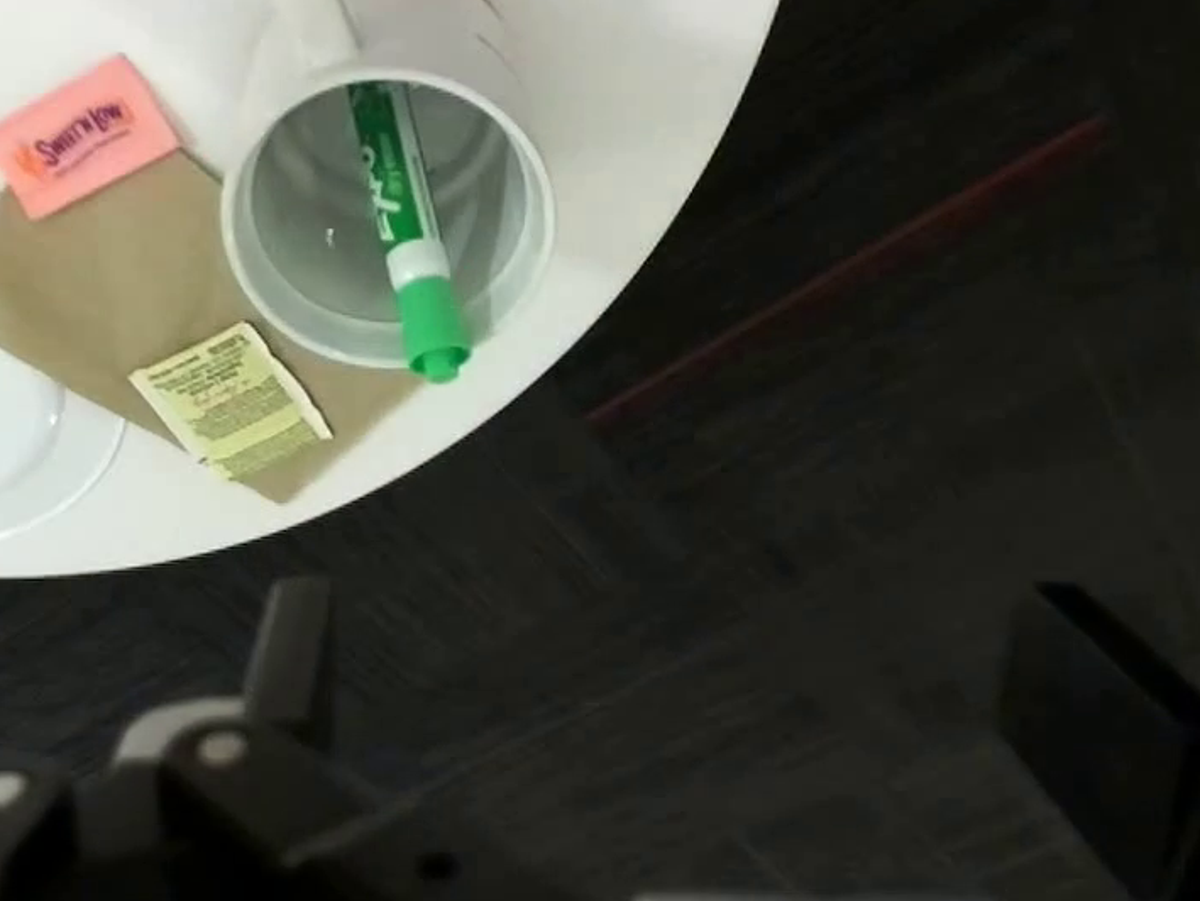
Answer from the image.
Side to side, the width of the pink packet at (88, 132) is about 3 cm.
